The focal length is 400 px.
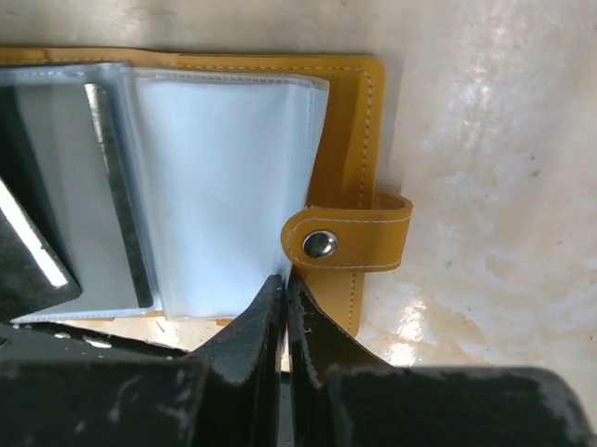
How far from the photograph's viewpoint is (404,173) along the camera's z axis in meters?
0.127

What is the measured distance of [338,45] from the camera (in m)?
0.113

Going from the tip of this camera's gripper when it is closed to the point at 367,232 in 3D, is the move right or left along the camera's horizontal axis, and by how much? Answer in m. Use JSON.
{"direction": "right", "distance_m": 0.024}

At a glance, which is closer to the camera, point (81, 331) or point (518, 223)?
point (518, 223)

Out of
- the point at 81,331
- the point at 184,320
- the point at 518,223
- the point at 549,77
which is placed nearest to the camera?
the point at 549,77

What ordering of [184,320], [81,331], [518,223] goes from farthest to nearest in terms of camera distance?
[81,331] → [184,320] → [518,223]

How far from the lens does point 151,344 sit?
184 millimetres

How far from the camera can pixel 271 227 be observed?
13.8 centimetres

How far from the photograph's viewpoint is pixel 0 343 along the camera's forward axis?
0.655 ft

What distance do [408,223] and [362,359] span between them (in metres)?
0.055

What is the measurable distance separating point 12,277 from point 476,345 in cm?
17.1

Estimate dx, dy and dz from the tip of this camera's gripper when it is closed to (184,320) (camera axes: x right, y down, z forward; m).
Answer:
(-0.042, 0.019, 0.016)

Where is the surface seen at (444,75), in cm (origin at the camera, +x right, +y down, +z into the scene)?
(4.1, -4.1, 11.2)

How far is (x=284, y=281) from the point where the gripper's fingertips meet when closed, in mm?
14

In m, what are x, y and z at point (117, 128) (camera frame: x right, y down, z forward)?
(-0.056, -0.029, 0.125)

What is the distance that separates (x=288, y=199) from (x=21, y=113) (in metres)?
0.085

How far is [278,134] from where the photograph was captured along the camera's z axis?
0.395 ft

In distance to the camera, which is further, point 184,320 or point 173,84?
point 184,320

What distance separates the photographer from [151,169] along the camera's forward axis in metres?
0.132

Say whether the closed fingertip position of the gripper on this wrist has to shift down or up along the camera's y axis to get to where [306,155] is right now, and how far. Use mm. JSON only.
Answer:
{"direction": "up", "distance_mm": 42}

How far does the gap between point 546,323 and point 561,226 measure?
4.0 centimetres

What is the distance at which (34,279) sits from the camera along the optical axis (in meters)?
0.141

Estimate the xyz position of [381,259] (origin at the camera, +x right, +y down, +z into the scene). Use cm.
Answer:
(2.5, 1.1, 12.2)

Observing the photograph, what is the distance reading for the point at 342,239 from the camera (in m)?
0.117

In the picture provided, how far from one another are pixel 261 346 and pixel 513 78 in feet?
0.318

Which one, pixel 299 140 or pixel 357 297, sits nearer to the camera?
pixel 299 140

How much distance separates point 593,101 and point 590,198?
1.17 inches
